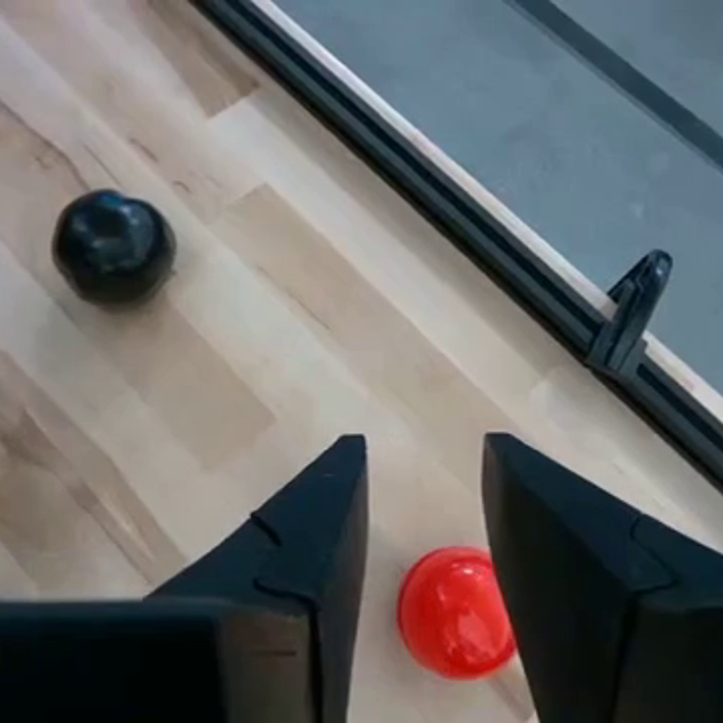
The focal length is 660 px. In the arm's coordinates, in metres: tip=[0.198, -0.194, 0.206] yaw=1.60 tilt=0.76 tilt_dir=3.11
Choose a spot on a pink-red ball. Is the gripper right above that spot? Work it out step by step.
Pink-red ball: pixel (454, 615)
Going straight down, the gripper lands at: (373, 575)
Error right in the picture ≈ 0.032 m
Error up in the picture ≈ -0.019 m
Picture right, in the arm's axes = (cos(yaw), sin(yaw)) = (cos(1.60), sin(1.60)) = (-0.029, 1.000)
Picture up, in the arm's axes = (-sin(yaw), cos(yaw)) = (-1.000, -0.029)
Move = error right · picture right + error up · picture up = 0.032 · (-0.029, 1.000) + (-0.019) · (-1.000, -0.029) = (0.018, 0.033) m
New position = tip + move = (0.198, -0.194) + (0.018, 0.033) = (0.216, -0.161) m
Length of the move = √(0.018² + 0.033²) = 0.038 m
Lined up (within 0.02 m)? 0.038 ≥ 0.02, so no
